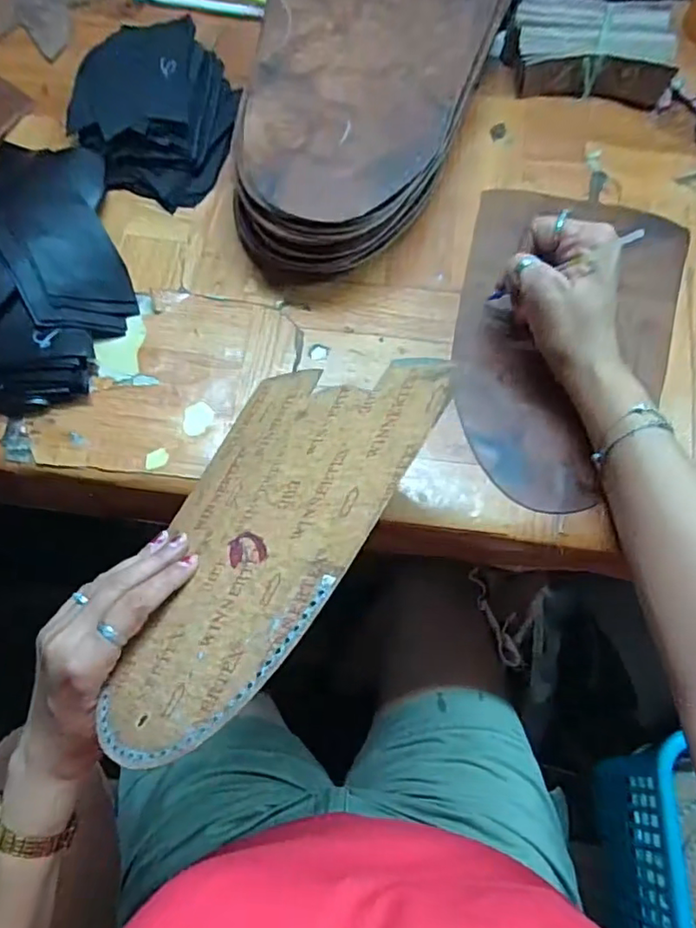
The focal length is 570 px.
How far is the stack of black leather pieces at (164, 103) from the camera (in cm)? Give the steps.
Edge pixels: (172, 19), (172, 213)
Real size ≈ 16.6 cm
Size in the image = 213 − 19 = 194 px
Depth = focal length × real size ÷ size in the image = 570 × 16.6 ÷ 194 = 48.8 cm
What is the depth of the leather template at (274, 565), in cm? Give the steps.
Edge pixels: (398, 361), (140, 768)
Real size ≈ 28.0 cm
Size in the image = √((398 − 140)² + (768 − 361)²) = 482 px
Depth = focal length × real size ÷ size in the image = 570 × 28.0 ÷ 482 = 33.1 cm
